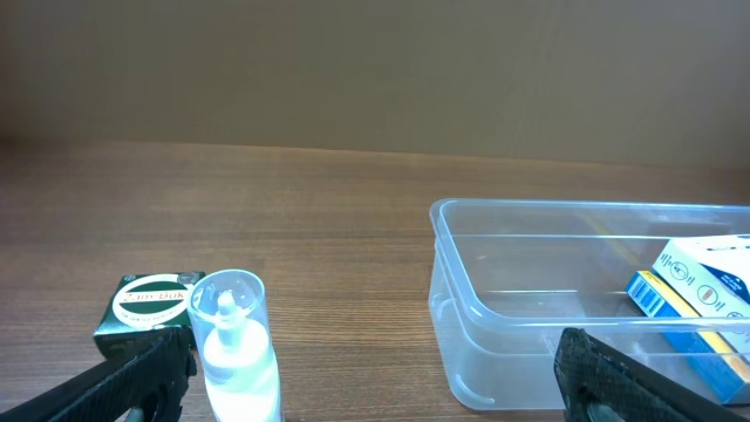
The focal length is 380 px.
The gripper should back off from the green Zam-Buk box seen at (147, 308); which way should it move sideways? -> right
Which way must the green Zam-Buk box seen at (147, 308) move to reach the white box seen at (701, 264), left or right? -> right
